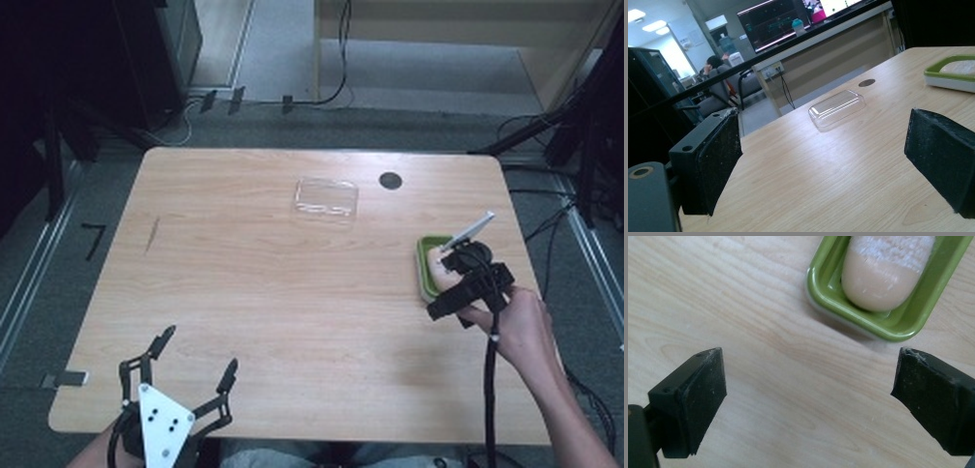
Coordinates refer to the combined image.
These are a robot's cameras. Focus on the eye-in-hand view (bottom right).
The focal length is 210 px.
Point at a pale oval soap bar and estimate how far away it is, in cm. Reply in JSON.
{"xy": [883, 275], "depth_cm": 14.2}
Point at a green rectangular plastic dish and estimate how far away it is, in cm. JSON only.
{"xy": [903, 323], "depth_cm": 15.9}
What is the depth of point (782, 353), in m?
0.185
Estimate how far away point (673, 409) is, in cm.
6.2
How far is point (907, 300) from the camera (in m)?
0.162
